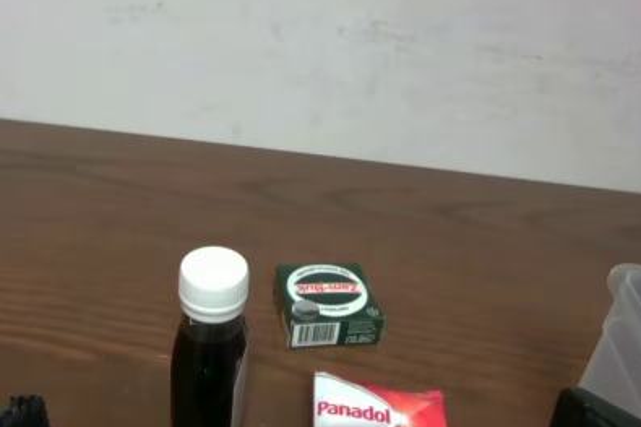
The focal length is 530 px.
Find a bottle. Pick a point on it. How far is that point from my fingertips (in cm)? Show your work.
Where the fingertips would meet: pixel (282, 418), depth: about 9.5 cm
Bottle: pixel (210, 353), depth: about 22.9 cm
Forward = object depth - fingertip depth = 22.9 - 9.5 = 13.4 cm
Right of the fingertips: about -3.3 cm
Down from the fingertips: about 1.9 cm
Total distance = sqrt(forward^2 + right^2 + down^2) = sqrt(13.4^2 + (-3.3)^2 + 1.9^2) = 13.9 cm
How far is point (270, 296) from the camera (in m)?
0.390
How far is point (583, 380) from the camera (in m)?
0.317
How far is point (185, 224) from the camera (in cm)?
46.2
